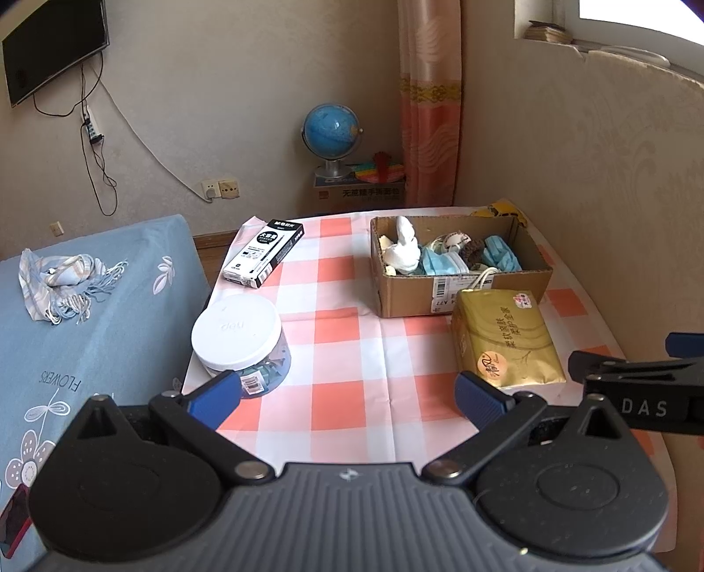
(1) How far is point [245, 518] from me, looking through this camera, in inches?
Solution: 2 inches
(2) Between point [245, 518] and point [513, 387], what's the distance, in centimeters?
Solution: 28 centimeters
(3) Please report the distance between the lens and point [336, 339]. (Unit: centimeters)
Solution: 40 centimeters
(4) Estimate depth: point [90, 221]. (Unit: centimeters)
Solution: 134 centimeters
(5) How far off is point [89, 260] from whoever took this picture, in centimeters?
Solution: 66 centimeters
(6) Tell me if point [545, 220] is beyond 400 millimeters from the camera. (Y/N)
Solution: Y
